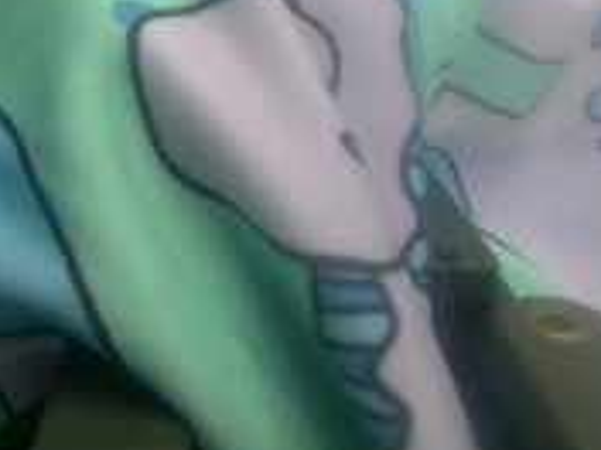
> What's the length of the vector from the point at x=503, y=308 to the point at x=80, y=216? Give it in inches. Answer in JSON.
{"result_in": 1.7}
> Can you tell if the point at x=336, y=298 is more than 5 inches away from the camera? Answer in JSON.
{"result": false}
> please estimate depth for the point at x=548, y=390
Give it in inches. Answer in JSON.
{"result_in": 2.7}
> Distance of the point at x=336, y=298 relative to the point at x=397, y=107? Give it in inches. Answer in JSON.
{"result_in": 0.8}
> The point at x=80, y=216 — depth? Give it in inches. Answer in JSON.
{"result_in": 2.6}
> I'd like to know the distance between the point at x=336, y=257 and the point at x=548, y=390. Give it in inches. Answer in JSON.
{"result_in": 0.9}
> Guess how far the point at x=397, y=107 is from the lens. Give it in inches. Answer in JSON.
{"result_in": 3.0}
